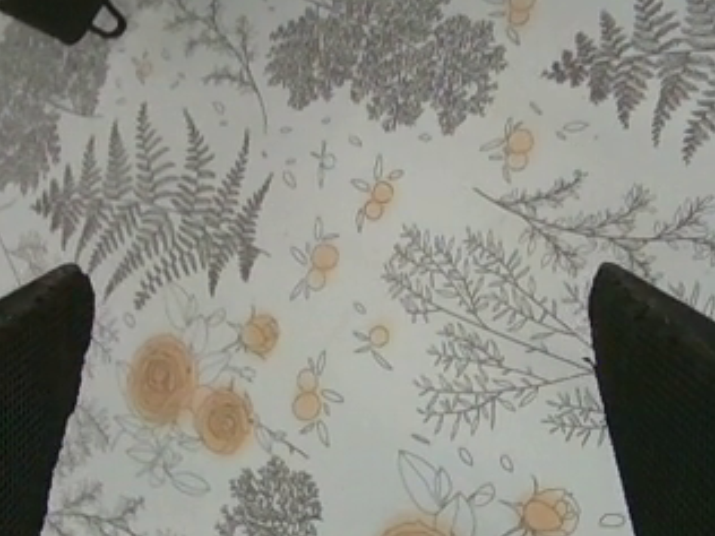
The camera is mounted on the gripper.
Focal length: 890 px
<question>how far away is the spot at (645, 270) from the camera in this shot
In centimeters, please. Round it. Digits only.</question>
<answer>31</answer>
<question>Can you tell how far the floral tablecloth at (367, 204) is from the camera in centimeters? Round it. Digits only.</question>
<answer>37</answer>
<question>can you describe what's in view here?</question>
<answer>a pale surface printed with grey ferns, leafy sprigs and some flowers and berries fills most of the view. two dark textured gripper fingers come in from the left and right edges, and part of a black object with a small loop shows at the top left.</answer>
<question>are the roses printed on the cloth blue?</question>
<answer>no, they're orange</answer>
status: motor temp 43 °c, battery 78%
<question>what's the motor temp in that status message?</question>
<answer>the motor temp is 43 °c.</answer>
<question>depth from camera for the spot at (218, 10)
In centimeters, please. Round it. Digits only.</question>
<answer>43</answer>
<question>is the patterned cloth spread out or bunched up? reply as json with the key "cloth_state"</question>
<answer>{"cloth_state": "spread out"}</answer>
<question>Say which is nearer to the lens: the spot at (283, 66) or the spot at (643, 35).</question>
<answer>spot at (643, 35)</answer>
